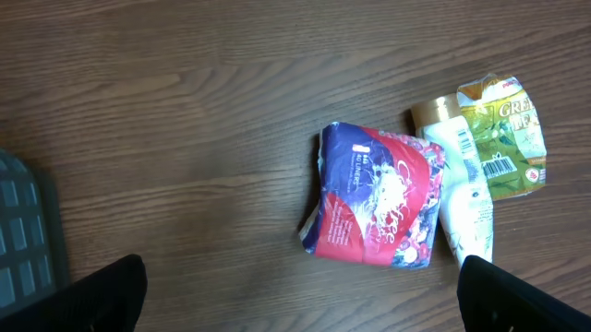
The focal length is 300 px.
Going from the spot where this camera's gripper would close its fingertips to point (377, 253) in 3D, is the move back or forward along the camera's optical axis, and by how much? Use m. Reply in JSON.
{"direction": "forward", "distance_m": 0.188}

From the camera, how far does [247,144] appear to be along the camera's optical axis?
337mm

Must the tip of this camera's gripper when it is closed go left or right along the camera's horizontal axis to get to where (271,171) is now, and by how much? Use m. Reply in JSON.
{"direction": "left", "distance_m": 0.028}

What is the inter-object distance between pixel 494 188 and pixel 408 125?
0.11 meters

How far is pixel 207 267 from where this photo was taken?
1.064 ft

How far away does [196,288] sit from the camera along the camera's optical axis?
12.68 inches

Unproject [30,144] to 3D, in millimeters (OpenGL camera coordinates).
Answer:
(-285, 25, -318)

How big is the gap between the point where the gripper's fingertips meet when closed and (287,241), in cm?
24.3

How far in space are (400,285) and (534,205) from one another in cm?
19.2

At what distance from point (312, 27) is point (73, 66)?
272mm

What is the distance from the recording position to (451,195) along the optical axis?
31.4 centimetres

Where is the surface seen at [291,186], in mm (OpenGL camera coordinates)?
(-6, -22, -337)

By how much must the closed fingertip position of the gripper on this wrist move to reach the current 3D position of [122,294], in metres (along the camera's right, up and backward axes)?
(-0.047, -0.001, 0.014)

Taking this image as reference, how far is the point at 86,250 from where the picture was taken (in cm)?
31.5

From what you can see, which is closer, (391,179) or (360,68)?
(391,179)

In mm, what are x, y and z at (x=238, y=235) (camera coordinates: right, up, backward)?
(-64, -75, -329)

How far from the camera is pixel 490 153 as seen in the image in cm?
32.5

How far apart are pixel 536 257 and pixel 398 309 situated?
0.18 meters

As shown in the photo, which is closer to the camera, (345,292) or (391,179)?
(391,179)

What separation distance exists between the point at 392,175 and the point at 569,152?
26.1 centimetres

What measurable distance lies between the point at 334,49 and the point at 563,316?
33.8cm

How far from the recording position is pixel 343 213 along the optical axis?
0.28m

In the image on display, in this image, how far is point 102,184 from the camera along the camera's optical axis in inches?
12.65

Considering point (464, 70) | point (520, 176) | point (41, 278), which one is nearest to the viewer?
point (41, 278)

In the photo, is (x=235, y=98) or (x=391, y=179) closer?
(x=391, y=179)

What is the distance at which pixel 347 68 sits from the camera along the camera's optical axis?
13.87 inches

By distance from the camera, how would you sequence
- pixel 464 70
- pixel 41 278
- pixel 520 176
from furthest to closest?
pixel 464 70, pixel 520 176, pixel 41 278
